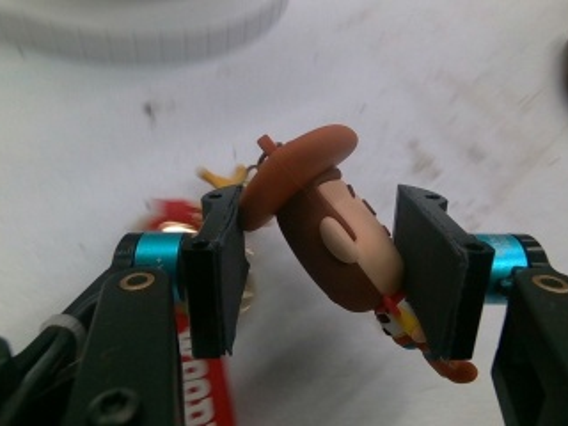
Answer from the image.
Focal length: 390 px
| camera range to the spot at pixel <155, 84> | 16.2 centimetres |
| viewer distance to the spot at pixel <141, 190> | 13.6 centimetres |
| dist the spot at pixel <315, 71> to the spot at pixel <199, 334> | 14.8 centimetres |
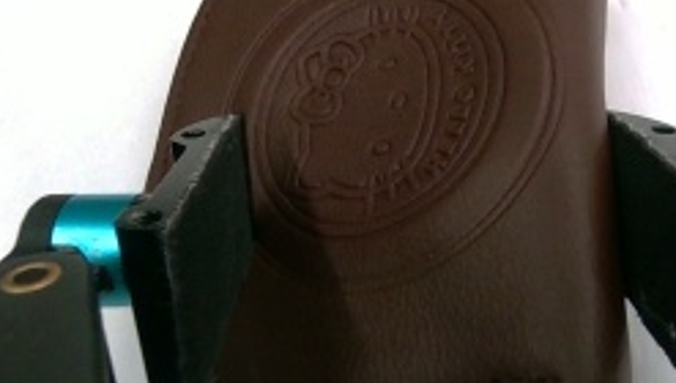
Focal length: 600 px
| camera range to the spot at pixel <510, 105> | 8.8 centimetres |
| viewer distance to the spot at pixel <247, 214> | 9.7 centimetres |
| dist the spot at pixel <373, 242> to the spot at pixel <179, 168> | 3.0 centimetres |
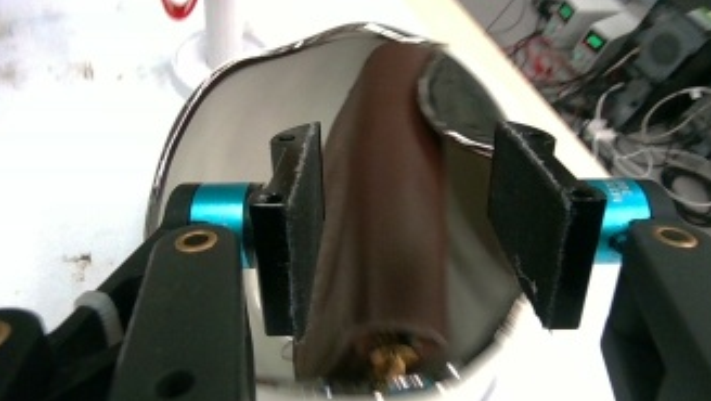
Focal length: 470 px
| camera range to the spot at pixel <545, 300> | 8.8 centimetres |
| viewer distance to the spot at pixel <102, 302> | 7.3 centimetres |
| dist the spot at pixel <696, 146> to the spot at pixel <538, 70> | 51.7 centimetres |
